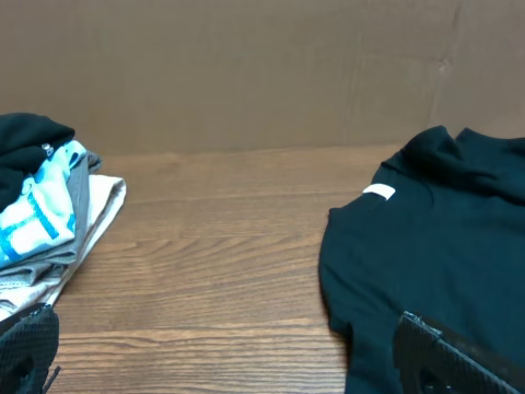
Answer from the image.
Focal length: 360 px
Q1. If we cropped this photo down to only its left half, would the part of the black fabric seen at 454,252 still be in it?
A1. no

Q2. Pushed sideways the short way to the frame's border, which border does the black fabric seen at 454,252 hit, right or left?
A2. right

